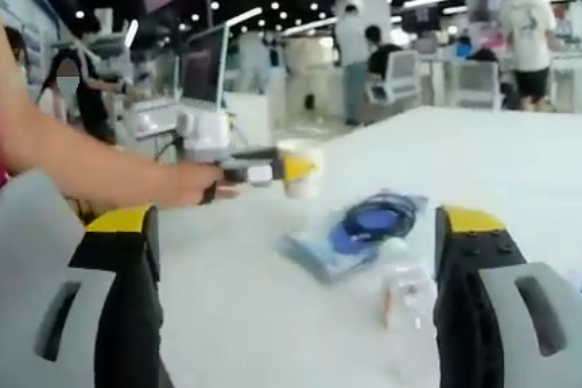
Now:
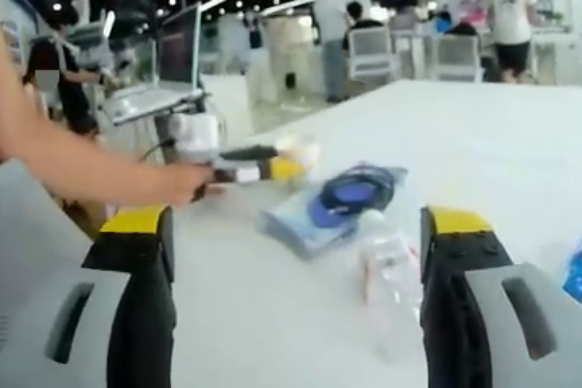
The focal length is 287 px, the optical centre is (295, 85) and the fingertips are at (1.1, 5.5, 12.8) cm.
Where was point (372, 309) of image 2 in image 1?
[391, 335]
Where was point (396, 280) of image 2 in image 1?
[418, 307]
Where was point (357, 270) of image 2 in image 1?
[378, 296]
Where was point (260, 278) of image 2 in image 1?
[280, 300]
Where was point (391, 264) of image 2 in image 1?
[413, 291]
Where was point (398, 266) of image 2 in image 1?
[420, 293]
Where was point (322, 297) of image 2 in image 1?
[341, 321]
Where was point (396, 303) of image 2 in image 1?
[416, 329]
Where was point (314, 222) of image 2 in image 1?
[336, 248]
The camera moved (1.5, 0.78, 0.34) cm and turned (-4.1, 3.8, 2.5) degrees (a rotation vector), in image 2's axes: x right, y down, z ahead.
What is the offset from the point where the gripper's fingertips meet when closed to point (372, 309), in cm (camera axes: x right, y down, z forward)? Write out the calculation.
In image 1: (391, 335)
Lens distortion: too large to triangulate
Depth by eye: about 18.0 cm
Right of the camera: about 6.5 cm
Down from the camera: about 18.9 cm
Offset = (right, down, depth) - fingertips = (6.5, 18.9, 18.0) - (1.1, 5.5, 12.8) = (5.4, 13.4, 5.2) cm
Would the fingertips close on that exact spot? no
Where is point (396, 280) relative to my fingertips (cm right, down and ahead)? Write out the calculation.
In image 1: (418, 307)
Lens distortion: too large to triangulate
Depth by eye: about 17.7 cm
Right of the camera: about 8.0 cm
Down from the camera: about 15.4 cm
Offset = (right, down, depth) - fingertips = (8.0, 15.4, 17.7) - (1.1, 5.5, 12.8) = (6.9, 9.9, 4.9) cm
Would the fingertips close on that exact spot? no
